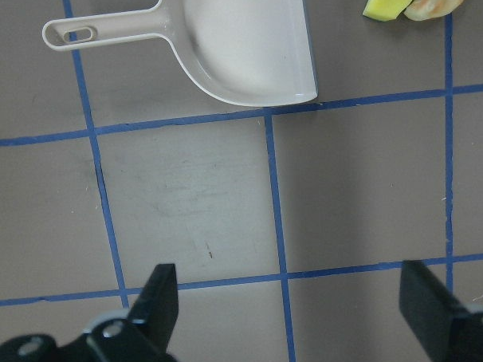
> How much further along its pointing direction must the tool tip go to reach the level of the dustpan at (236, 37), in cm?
That'd be 35.0 centimetres.
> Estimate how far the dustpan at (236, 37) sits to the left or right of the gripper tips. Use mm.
Best guess: 51 millimetres to the left.
